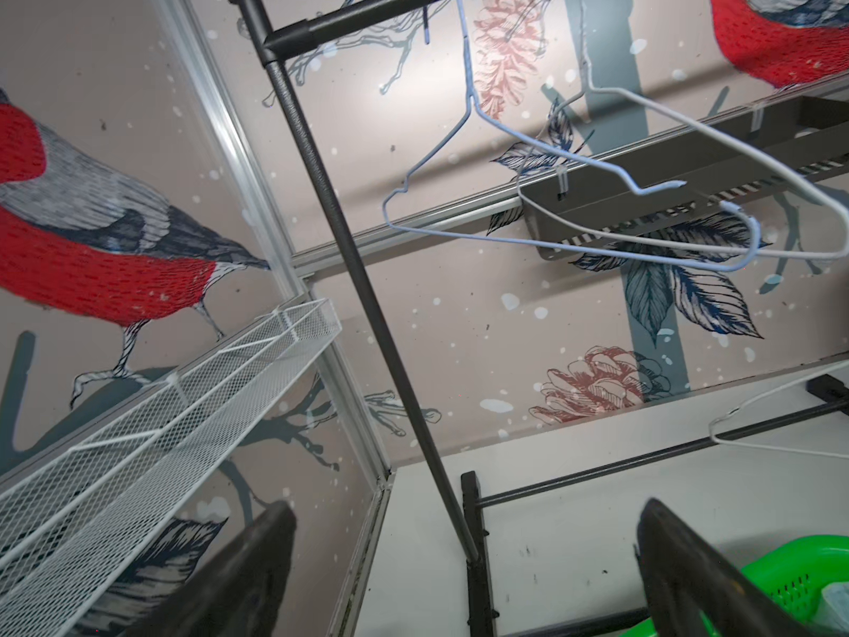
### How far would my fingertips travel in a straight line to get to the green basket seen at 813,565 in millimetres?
391 mm

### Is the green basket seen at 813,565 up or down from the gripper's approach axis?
down

